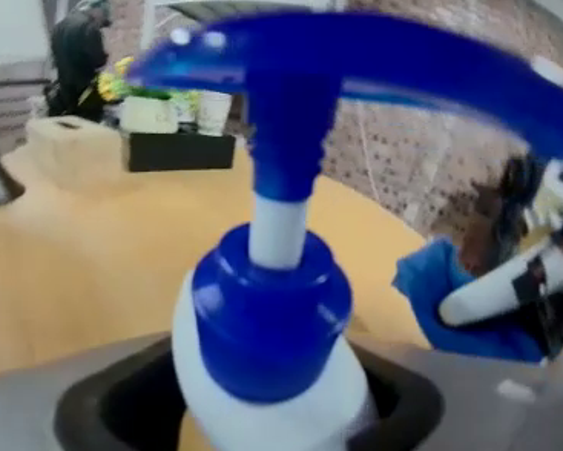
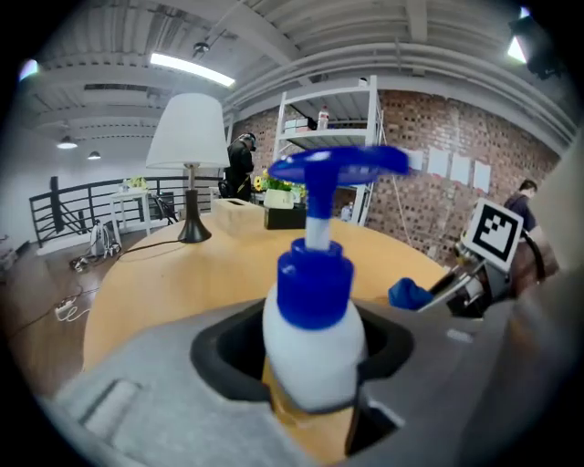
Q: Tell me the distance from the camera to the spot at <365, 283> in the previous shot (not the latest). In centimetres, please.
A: Roughly 30.3 centimetres.
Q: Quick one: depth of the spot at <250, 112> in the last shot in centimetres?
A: 226.9 centimetres.
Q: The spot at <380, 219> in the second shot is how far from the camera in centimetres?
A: I'd estimate 143.3 centimetres.
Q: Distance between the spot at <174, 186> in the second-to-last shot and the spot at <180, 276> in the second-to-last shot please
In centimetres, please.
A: 23.2 centimetres
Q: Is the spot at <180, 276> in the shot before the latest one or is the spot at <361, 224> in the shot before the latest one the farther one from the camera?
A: Looks like the spot at <361, 224> in the shot before the latest one.
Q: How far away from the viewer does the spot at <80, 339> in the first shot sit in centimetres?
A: 11.9 centimetres, roughly.
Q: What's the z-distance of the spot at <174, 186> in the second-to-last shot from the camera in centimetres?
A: Close to 38.3 centimetres.
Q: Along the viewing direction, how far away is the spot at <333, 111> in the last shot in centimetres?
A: 123.6 centimetres.
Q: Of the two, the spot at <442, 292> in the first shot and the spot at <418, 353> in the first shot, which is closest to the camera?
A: The spot at <418, 353> in the first shot is nearer.
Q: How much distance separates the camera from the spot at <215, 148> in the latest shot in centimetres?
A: Estimated at 25.9 centimetres.
